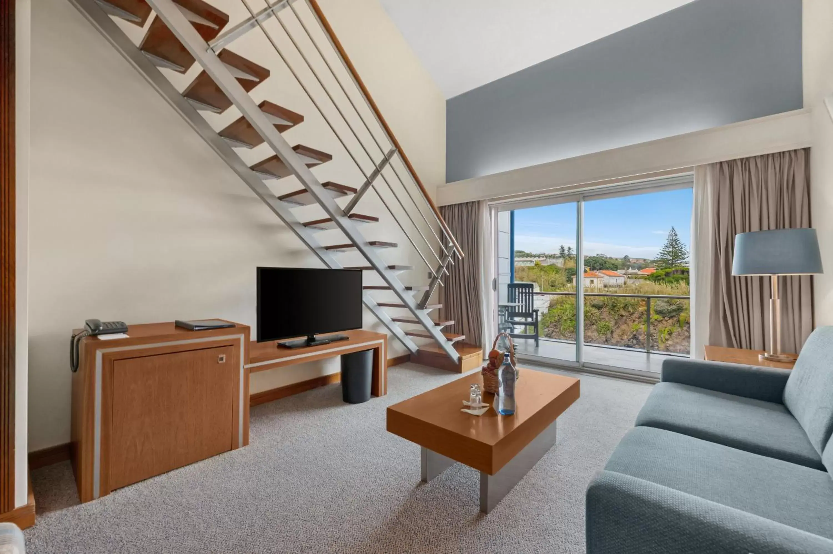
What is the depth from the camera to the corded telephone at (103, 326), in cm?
190.0
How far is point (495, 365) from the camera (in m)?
2.143
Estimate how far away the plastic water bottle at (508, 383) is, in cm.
183.3
